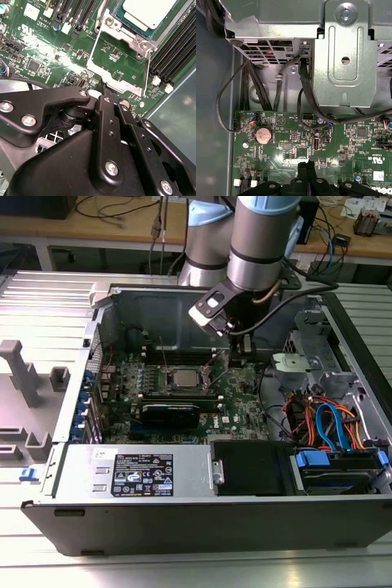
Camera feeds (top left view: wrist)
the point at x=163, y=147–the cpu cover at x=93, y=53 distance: 12.3 centimeters
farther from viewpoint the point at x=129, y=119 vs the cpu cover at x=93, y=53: The cpu cover at x=93, y=53
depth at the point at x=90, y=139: 8.5 centimeters
